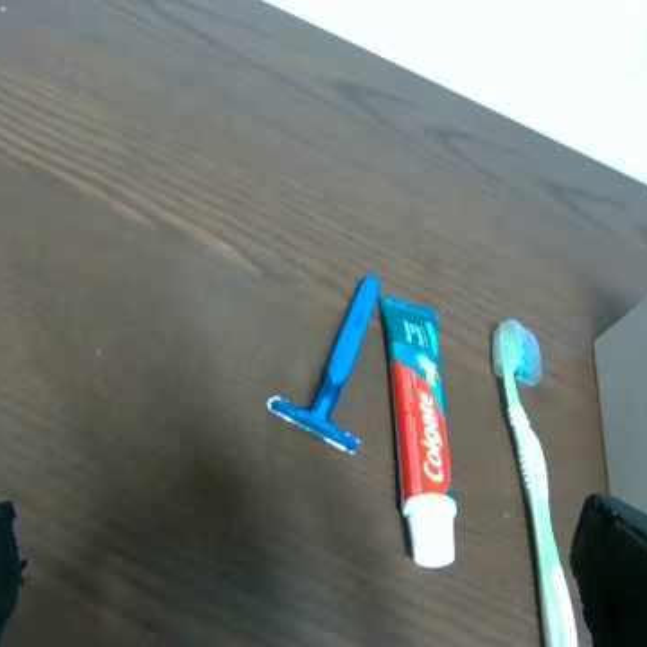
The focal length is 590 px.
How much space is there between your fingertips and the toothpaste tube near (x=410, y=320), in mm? 234 mm
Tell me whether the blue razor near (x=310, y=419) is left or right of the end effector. right
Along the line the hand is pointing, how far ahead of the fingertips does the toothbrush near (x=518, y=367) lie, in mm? 210 mm
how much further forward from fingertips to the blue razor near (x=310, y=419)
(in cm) 14.5 cm
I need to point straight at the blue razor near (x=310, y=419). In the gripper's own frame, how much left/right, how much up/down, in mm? right 12 mm, then down 81 mm
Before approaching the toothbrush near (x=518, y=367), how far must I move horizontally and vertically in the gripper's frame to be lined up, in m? right 0.130 m, then down 0.091 m
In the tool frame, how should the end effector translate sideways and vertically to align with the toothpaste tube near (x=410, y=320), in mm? right 68 mm, then down 65 mm
